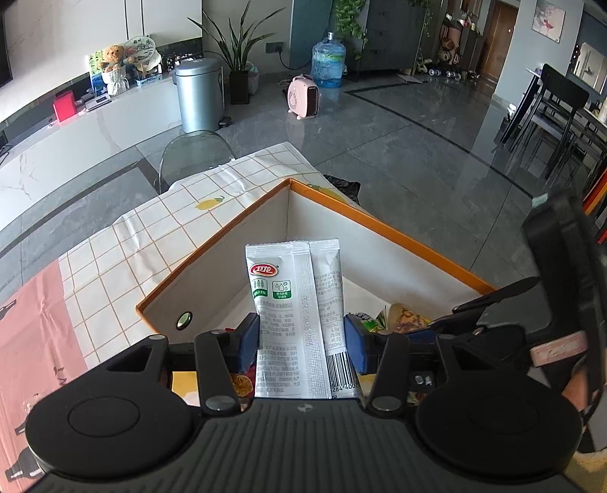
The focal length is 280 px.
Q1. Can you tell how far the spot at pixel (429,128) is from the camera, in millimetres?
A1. Estimated at 1674 millimetres.

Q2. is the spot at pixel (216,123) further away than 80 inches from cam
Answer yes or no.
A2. No.

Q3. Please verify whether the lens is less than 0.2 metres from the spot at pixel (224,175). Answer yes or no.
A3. No.

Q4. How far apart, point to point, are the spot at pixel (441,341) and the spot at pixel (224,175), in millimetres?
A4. I get 468 millimetres.

